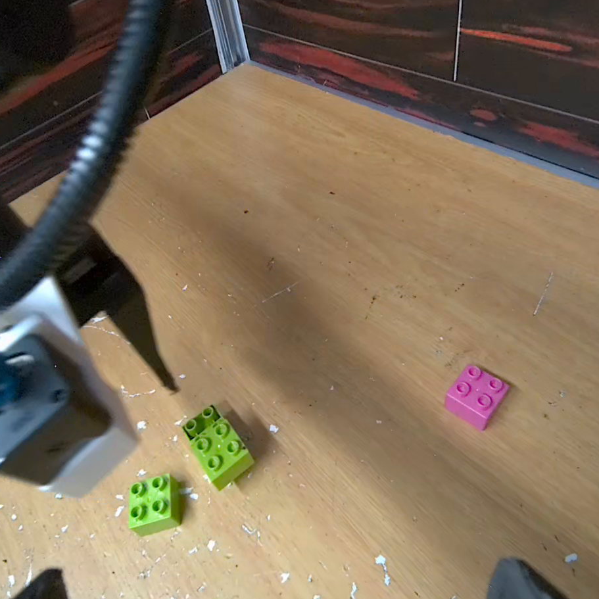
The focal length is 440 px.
Question: Gust hitting the pink studded plastic brick at pixel <477, 393> on its outward-facing side: would it move right or left in the photo?
Answer: left

Question: Seen from the reverse side of a transparent slide of this photo, which side of the pink studded plastic brick at pixel <477, 393> is the lime green lego brick at pixel <153, 497> on: left or right?
Answer: right

